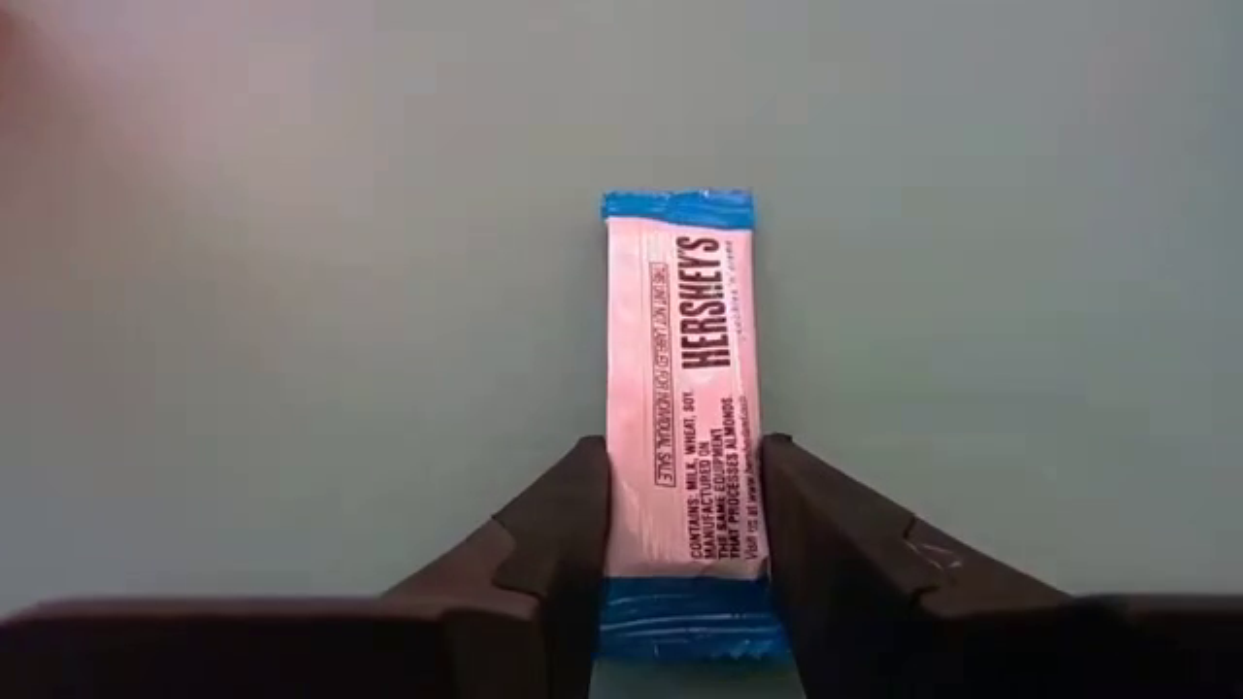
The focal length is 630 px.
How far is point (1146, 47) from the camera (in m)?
0.16
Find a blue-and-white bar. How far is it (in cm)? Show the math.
Location: (678, 404)
Endpoints: (695, 191), (695, 661)
Span in the image = 661 - 191 = 470 px
True span ~ 8.2 cm
Depth = focal length * true span / span in the image = 630 * 8.2 / 470 = 11.0 cm
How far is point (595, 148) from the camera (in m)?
0.15
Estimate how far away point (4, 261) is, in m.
0.15
